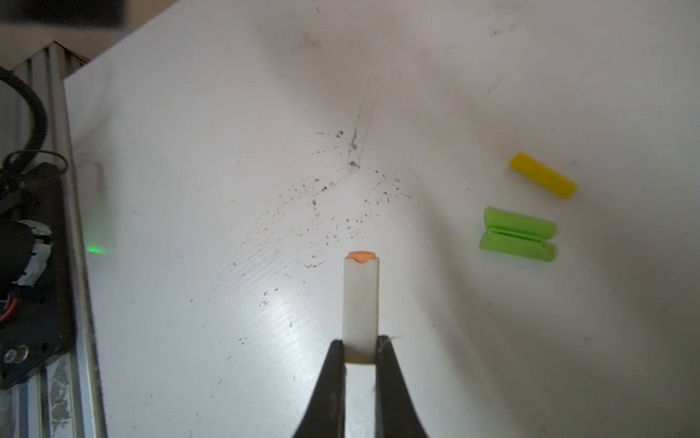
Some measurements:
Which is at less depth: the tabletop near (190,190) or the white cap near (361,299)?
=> Looks like the white cap.
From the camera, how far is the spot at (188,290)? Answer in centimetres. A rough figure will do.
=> Looks like 21 centimetres.
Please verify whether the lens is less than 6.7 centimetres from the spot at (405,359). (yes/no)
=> no
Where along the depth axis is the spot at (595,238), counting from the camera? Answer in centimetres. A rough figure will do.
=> Roughly 16 centimetres from the viewpoint.
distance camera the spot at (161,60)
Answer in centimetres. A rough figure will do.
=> Maybe 30 centimetres.
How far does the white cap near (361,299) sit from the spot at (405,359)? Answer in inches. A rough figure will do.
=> Around 4 inches, point to point.
